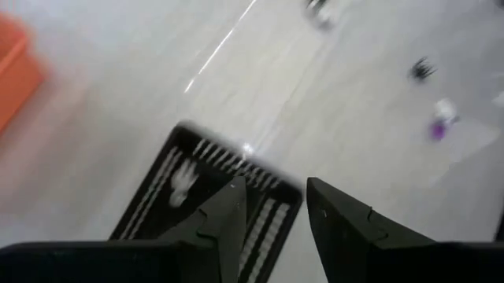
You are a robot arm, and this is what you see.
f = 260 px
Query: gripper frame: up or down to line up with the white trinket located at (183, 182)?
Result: down
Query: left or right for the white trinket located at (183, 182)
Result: left
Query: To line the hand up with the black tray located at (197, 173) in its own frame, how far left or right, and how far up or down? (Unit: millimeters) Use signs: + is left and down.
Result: 60, 45
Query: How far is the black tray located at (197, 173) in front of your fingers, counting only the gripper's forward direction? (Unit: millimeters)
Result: 105
